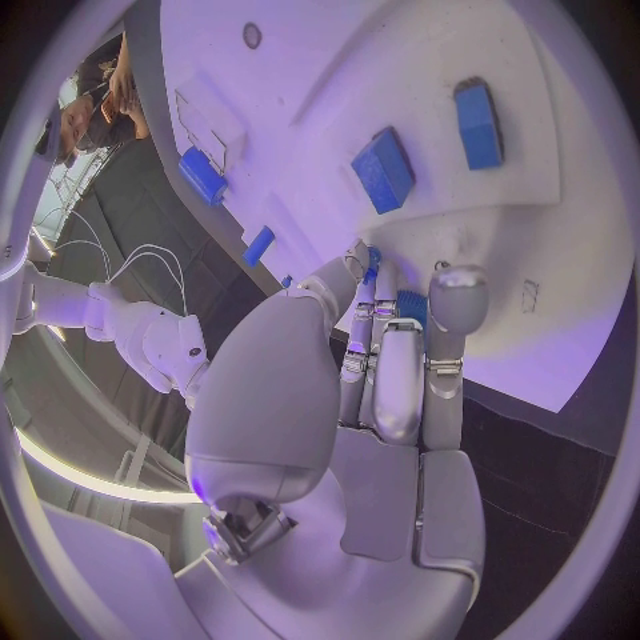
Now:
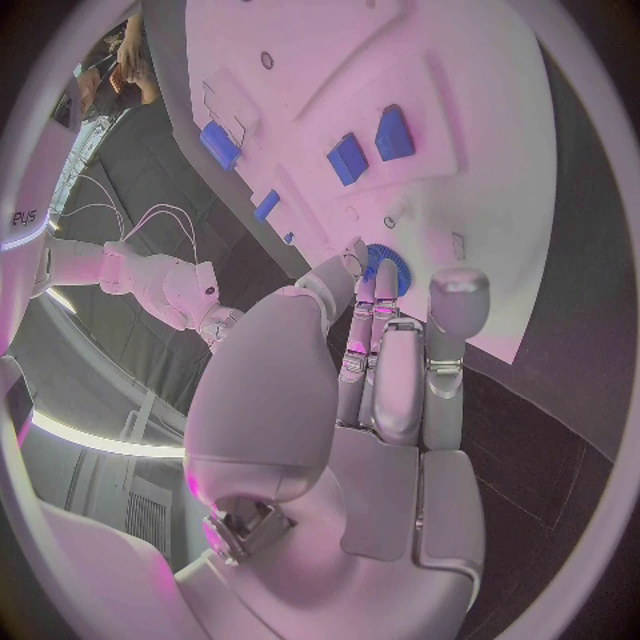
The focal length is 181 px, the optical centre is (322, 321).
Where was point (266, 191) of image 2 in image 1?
[257, 228]
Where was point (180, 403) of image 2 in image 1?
[176, 449]
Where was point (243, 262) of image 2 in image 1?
[239, 302]
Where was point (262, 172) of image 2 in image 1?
[252, 205]
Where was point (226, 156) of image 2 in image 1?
[209, 188]
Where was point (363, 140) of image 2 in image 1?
[410, 139]
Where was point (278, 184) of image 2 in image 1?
[271, 219]
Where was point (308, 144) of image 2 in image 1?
[313, 157]
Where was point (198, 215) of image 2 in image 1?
[192, 254]
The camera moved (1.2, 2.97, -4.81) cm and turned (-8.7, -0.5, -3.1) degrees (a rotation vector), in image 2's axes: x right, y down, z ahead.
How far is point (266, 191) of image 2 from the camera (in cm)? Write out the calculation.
Same point in image 1: (257, 228)
Lens distortion: too large to triangulate
Estimated depth ~ 24.0 cm
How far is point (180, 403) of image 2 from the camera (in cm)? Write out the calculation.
Same point in image 1: (176, 449)
Lens distortion: too large to triangulate
Estimated depth ~ 112.2 cm
